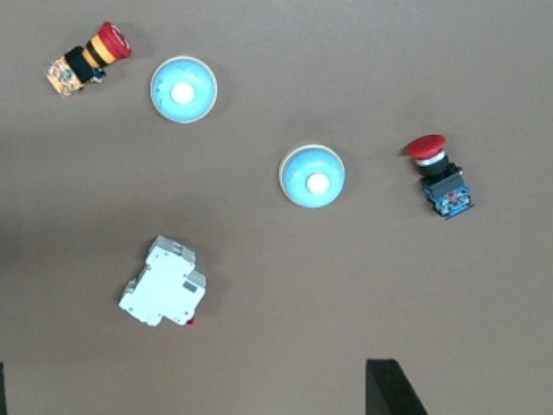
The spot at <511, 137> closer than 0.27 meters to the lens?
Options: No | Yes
No
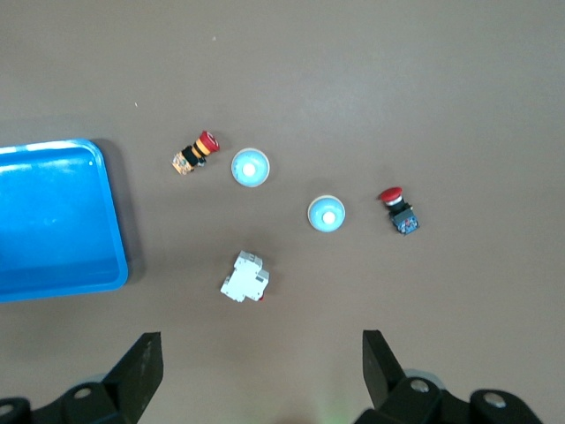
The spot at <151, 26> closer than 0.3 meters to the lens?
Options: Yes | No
No
